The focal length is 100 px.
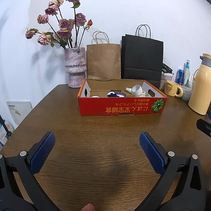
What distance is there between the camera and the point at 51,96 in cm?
46.1

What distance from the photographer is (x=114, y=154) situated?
0.684 ft

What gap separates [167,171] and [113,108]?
0.284 meters

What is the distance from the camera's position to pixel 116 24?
1.577 ft

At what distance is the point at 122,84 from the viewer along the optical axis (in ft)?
1.715

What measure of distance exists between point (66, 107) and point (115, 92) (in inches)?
9.74

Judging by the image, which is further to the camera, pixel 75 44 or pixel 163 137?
pixel 75 44

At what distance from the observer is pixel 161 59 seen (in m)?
0.497

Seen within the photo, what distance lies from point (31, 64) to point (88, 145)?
29.11 inches

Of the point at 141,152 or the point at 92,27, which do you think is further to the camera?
the point at 92,27

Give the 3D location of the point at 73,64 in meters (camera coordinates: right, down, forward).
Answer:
(-0.166, -0.221, 0.485)

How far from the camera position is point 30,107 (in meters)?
0.740

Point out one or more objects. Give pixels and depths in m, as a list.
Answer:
- white cup (136,90): 0.430 m
- brown bag (103,61): 0.547 m
- red cardboard box (122,107): 0.328 m
- wooden table (81,129): 0.275 m

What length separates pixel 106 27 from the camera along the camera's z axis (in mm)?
490

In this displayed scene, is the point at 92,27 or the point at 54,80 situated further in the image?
the point at 54,80

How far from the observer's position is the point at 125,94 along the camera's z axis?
466mm

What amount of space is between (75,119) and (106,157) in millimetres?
166

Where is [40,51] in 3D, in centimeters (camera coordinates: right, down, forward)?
(-46.1, -38.9, 52.7)
